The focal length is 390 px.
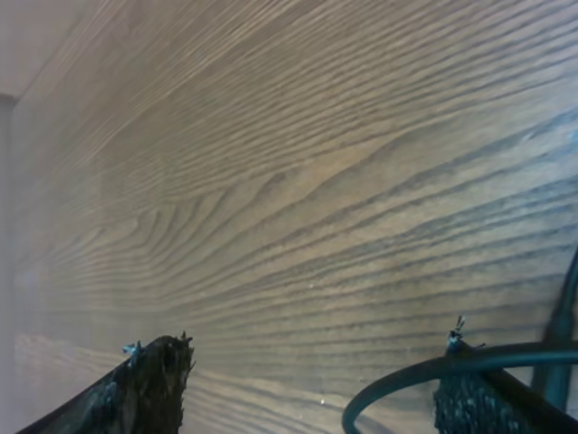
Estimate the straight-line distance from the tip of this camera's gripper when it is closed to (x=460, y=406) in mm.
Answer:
33

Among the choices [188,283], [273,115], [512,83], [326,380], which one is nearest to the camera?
[512,83]

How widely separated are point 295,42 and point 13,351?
0.703m

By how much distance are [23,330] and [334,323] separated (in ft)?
2.015

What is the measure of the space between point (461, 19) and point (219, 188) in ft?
0.568

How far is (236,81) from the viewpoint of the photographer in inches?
10.00

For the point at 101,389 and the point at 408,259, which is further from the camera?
the point at 408,259

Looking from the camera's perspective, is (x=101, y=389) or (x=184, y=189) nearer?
(x=101, y=389)

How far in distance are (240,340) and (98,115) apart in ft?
1.004

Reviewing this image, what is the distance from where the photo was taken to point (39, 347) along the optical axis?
0.562 m

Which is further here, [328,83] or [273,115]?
[273,115]

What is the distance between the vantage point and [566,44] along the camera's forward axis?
0.124m

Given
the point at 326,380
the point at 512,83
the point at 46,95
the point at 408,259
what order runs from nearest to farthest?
the point at 512,83 < the point at 408,259 < the point at 326,380 < the point at 46,95

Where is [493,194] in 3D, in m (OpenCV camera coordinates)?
(0.077, -0.008, 0.141)

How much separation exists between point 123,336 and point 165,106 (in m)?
0.211

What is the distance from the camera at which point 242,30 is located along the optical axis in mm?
251

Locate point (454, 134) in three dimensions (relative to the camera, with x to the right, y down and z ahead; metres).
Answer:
(0.067, -0.033, 0.152)

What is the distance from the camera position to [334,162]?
0.642ft

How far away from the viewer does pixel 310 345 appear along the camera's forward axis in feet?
0.673

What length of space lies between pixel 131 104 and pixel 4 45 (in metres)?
0.303

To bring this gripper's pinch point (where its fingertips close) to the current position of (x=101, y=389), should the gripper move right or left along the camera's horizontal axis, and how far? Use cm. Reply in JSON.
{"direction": "left", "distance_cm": 3.8}

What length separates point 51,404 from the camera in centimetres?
52.1

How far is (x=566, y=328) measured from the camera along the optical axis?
12.2 centimetres

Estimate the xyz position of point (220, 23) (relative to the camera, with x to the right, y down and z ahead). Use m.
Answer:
(-0.046, -0.131, 0.267)

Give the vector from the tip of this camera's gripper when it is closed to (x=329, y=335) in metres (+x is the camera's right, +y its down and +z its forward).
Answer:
(0.014, 0.025, 0.102)

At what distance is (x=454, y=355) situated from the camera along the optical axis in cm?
8.7

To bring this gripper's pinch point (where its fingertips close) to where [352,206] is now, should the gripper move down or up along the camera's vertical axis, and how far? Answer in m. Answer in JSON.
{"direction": "up", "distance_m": 0.039}
